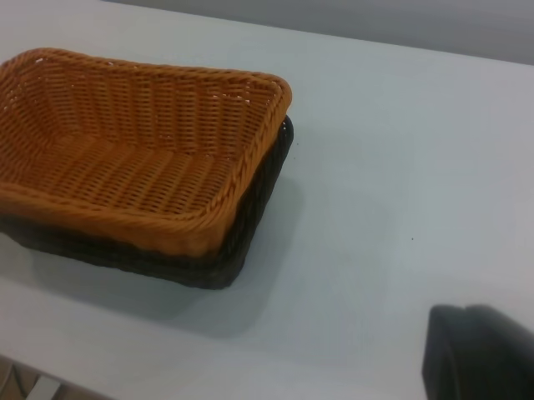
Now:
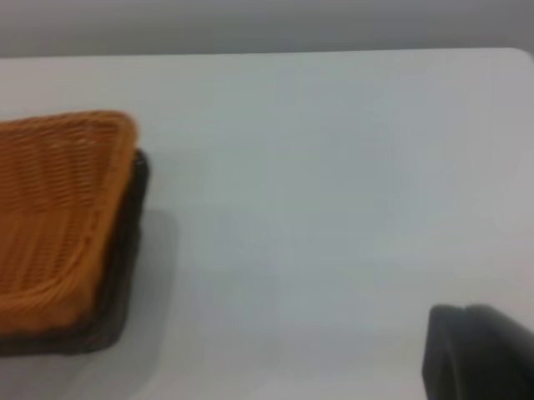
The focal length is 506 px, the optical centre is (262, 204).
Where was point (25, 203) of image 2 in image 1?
[176, 144]
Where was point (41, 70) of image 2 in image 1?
[211, 28]
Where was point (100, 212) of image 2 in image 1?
[247, 163]
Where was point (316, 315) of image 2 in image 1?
[423, 316]
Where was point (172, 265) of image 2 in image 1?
[291, 231]
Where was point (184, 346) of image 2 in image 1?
[288, 307]
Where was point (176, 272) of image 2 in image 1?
[294, 238]
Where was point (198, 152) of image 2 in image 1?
[338, 133]
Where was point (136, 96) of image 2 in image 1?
[291, 68]
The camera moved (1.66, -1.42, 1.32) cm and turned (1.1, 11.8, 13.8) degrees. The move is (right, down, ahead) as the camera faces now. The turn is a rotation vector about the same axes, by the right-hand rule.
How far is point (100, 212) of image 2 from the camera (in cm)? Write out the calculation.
Match in image 1: (247, 163)
Lens distortion: small
Without the rotation = (247, 163) rotated by (-1.1, -11.8, -13.8) degrees = (133, 189)
Parallax in x = 133 - 100 = 33 px
Pixels from centre = 133 - 262 = -129 px
Depth = (focal length * move right - pixels from centre * move ahead) / parallax = (506 * 1.66 - (-129) * 1.32) / 33 = (839.96 - (-170.28)) / 33 = 1010.24 / 33 = 30.6 cm
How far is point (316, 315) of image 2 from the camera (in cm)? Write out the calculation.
Match in image 1: (423, 316)
Lens distortion: small
Without the rotation = (423, 316) rotated by (-1.1, -11.8, -13.8) degrees = (337, 293)
Parallax in y = 293 - 315 = -22 px
Pixels from centre = 293 - 204 = 89 px
Depth = (focal length * move down - pixels from centre * move ahead) / parallax = (506 * (-1.42) - 89 * 1.32) / (-22) = (-718.52 - 117.48) / (-22) = -836 / (-22) = 38.0 cm
